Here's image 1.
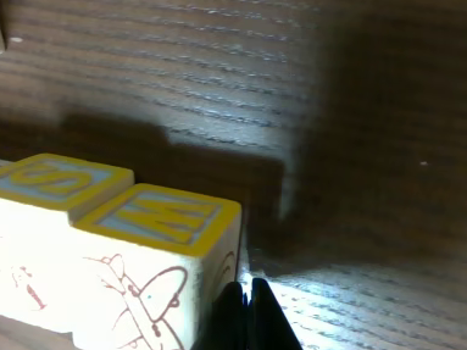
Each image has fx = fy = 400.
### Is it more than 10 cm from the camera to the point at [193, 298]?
No.

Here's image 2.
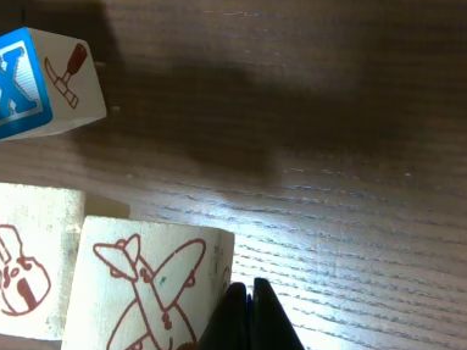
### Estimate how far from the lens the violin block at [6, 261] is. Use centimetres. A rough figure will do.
9 cm.

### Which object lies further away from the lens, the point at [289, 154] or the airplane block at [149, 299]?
The point at [289, 154].

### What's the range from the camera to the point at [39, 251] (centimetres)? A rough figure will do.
9 cm.

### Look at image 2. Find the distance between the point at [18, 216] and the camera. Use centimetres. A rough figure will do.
9 cm.

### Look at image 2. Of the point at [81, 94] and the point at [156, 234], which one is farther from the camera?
The point at [81, 94].

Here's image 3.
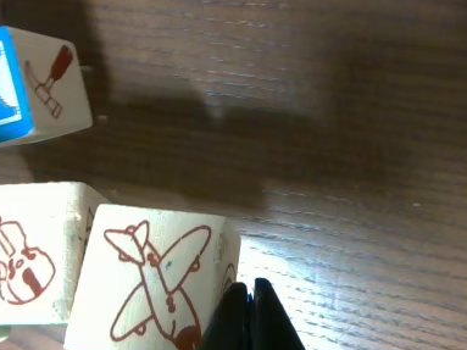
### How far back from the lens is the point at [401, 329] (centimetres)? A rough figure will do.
12 cm.

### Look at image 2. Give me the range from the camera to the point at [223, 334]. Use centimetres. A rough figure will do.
7 cm.

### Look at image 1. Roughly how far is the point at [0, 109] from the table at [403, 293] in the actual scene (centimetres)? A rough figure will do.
12 cm.

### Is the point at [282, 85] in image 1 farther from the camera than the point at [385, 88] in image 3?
No.

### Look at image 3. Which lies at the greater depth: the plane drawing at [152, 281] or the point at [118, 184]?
The point at [118, 184].

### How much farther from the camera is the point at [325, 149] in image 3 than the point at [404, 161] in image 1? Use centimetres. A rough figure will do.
3 cm.

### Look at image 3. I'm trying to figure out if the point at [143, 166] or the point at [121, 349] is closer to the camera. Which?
The point at [121, 349].

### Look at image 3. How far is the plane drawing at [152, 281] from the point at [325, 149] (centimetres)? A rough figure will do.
7 cm.

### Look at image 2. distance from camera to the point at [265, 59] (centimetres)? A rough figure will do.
13 cm.

